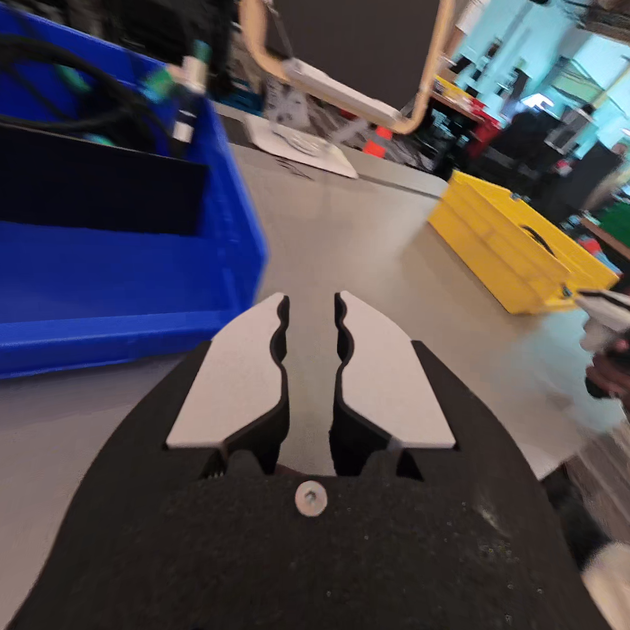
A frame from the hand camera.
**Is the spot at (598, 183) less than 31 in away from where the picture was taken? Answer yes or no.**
No

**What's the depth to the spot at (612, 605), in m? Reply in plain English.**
The distance from the camera to the spot at (612, 605) is 0.243 m.

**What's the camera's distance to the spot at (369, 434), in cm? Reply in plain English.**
Along the camera's viewing axis, the spot at (369, 434) is 6.6 cm out.

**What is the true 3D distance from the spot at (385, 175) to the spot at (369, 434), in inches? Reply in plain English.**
The Euclidean distance from the spot at (385, 175) to the spot at (369, 434) measures 28.7 in.

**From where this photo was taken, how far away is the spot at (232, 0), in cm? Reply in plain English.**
Seen from the camera, the spot at (232, 0) lies at a depth of 125.3 cm.

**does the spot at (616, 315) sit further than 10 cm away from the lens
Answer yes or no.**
Yes

